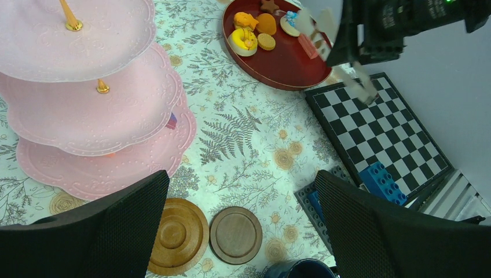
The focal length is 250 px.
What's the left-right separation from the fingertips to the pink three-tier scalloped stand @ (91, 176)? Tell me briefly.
22.9 centimetres left.
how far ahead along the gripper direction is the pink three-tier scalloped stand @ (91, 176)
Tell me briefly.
I'd say 11.4 centimetres.
